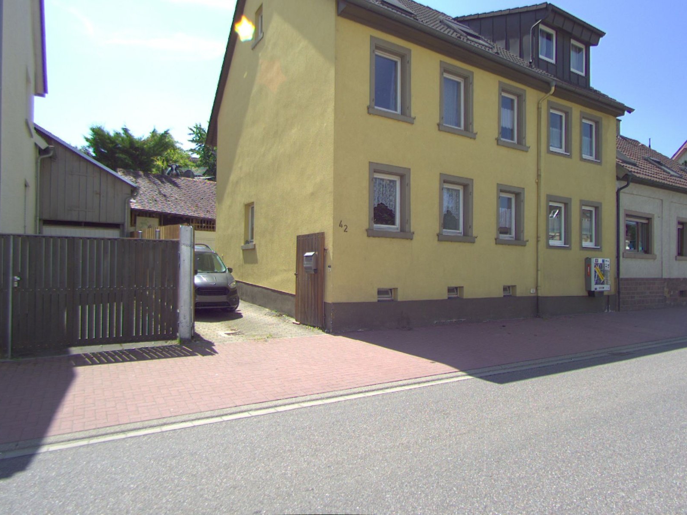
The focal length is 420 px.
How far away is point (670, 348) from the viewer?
8308 millimetres

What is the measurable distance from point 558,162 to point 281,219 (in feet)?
29.5

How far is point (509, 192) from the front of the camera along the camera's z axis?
41.0ft

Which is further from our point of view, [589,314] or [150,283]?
[589,314]

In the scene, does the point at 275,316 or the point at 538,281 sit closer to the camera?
the point at 275,316

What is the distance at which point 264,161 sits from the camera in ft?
39.6

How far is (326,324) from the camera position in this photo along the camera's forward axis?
8.92 meters

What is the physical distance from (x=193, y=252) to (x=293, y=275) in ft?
9.28

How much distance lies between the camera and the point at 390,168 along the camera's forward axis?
390 inches

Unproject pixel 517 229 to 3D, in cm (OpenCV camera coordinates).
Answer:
(503, -79, 1247)

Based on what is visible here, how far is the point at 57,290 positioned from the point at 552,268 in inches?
510

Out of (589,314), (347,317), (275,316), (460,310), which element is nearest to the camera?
(347,317)

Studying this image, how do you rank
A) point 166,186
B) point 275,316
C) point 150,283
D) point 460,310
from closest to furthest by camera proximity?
point 150,283 < point 275,316 < point 460,310 < point 166,186

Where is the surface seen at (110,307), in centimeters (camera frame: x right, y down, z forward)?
(-381, 78, 677)

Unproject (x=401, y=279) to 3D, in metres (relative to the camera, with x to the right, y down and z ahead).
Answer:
(1.36, 0.50, 10.03)

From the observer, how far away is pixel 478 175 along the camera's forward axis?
37.9 feet

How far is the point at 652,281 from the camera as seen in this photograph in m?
16.6

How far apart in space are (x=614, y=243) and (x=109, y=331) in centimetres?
1575

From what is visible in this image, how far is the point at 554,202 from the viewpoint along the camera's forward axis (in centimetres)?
1370

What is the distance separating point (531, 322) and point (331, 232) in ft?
19.2

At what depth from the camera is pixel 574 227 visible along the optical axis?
1398 cm

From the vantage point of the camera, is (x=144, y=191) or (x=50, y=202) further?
(x=144, y=191)

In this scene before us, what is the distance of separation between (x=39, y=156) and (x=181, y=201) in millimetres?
6474
